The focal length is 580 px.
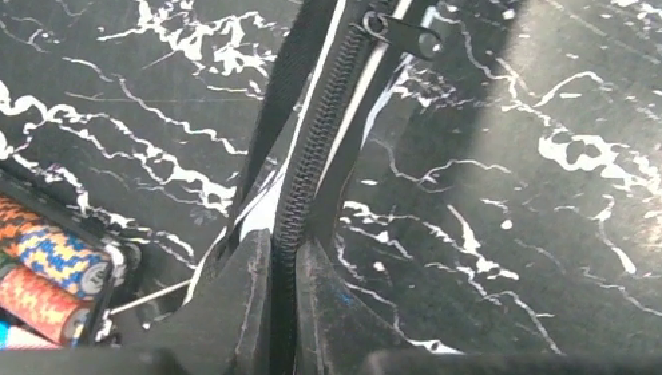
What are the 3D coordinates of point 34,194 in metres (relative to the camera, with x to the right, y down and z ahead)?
(-0.252, 0.006, 0.475)

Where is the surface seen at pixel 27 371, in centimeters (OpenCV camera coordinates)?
(-1.7, 1.1, 3.2)

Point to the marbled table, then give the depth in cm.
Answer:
(645, 118), 36.5 cm

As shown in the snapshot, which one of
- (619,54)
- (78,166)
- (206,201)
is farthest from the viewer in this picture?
(78,166)

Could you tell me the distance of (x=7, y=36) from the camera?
491mm

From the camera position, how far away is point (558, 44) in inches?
14.77

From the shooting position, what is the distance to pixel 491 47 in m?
0.386

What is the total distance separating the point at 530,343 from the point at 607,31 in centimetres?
20.4

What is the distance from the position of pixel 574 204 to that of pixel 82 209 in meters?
0.380

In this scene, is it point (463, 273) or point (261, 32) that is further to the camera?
point (261, 32)

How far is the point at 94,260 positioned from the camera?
43.5cm

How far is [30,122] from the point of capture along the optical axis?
1.607 feet

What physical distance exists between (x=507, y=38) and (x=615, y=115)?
82 mm

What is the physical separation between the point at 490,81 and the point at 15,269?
39.2 centimetres

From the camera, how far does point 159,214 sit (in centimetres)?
46.0

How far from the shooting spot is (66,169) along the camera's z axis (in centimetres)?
48.2

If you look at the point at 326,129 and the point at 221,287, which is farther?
the point at 326,129

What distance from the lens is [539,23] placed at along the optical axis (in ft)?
1.237

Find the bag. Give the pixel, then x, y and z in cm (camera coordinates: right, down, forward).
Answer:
[343,78], at (0.3, -2.7, 14.5)
